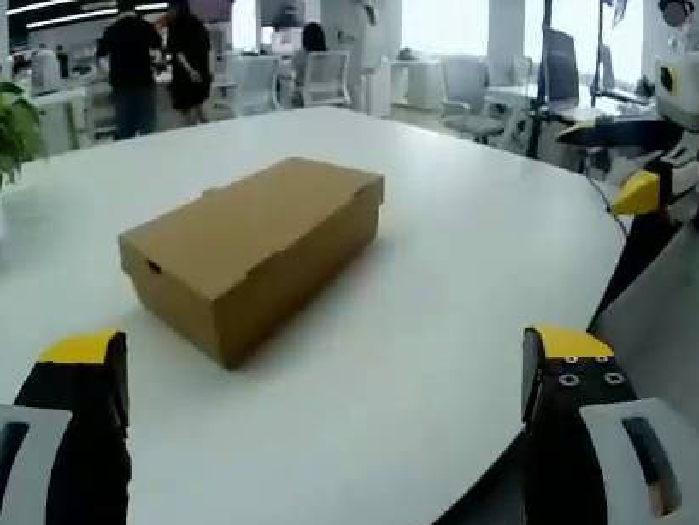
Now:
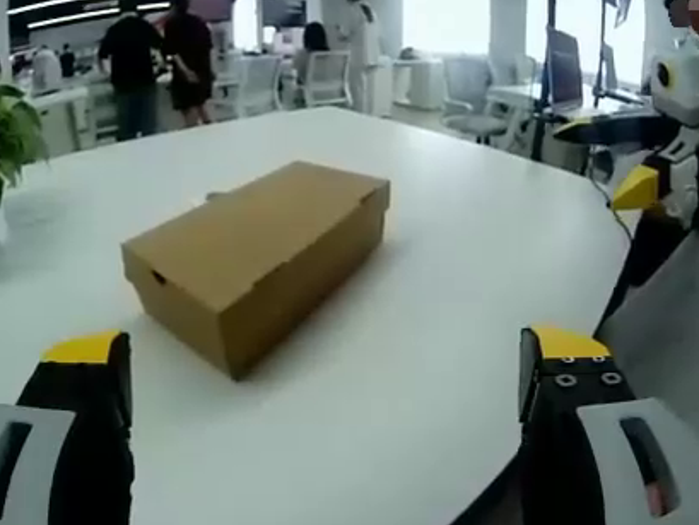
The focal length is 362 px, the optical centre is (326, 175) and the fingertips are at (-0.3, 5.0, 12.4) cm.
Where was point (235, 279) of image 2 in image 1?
[229, 268]
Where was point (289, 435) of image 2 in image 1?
[283, 424]
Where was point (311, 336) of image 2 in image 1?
[306, 326]
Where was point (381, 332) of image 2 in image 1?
[376, 324]
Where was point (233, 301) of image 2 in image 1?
[227, 290]
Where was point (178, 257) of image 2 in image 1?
[173, 247]
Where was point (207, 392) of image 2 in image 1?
[201, 382]
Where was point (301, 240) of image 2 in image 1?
[295, 231]
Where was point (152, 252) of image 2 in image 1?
[148, 242]
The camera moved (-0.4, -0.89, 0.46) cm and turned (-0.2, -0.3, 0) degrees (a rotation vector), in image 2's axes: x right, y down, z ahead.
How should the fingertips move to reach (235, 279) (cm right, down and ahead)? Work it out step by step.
Same point in image 1: (229, 268)
Lens distortion: too large to triangulate
Depth by eye ≈ 27.8 cm
Right of the camera ≈ -7.3 cm
Down from the camera ≈ 8.4 cm
Offset = (right, down, depth) − fingertips = (-7.3, 8.4, 27.8) − (-0.3, 5.0, 12.4) = (-7.0, 3.4, 15.4) cm
Between the fingers? no
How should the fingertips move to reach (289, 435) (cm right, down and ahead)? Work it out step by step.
Same point in image 1: (283, 424)
Lens distortion: too large to triangulate
Depth by eye ≈ 22.8 cm
Right of the camera ≈ -2.8 cm
Down from the camera ≈ 20.2 cm
Offset = (right, down, depth) − fingertips = (-2.8, 20.2, 22.8) − (-0.3, 5.0, 12.4) = (-2.5, 15.2, 10.4) cm
Between the fingers? no
